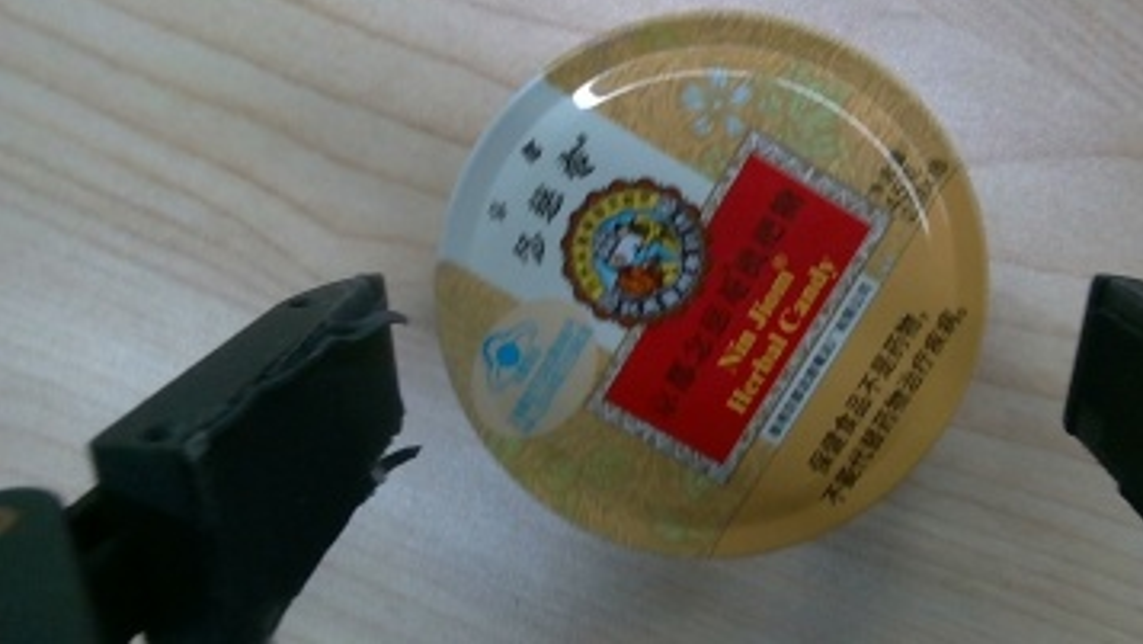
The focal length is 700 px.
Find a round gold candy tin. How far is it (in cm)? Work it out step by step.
Position in the image: (712, 273)
Endpoints: (437, 283), (984, 283)
Size in the image = 984 - 437 = 547 px
True size ≈ 6.8 cm
Depth = focal length * true size / size in the image = 700 * 6.8 / 547 = 8.7 cm
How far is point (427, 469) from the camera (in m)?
0.112
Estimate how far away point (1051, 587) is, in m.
0.122
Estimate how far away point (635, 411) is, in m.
0.088
